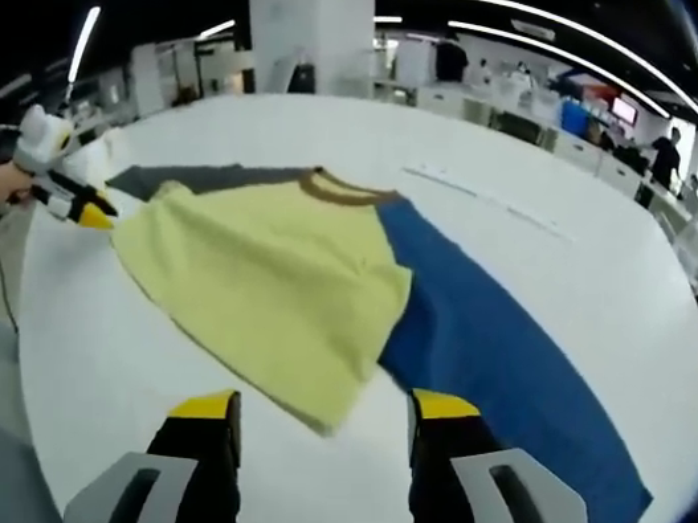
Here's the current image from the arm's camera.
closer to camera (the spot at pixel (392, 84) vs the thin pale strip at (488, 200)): thin pale strip at (488, 200)
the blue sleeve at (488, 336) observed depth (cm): 18.7
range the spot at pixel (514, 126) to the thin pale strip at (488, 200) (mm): 2964
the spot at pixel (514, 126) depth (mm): 2418
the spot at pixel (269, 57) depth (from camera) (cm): 244.5
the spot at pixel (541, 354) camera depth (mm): 174
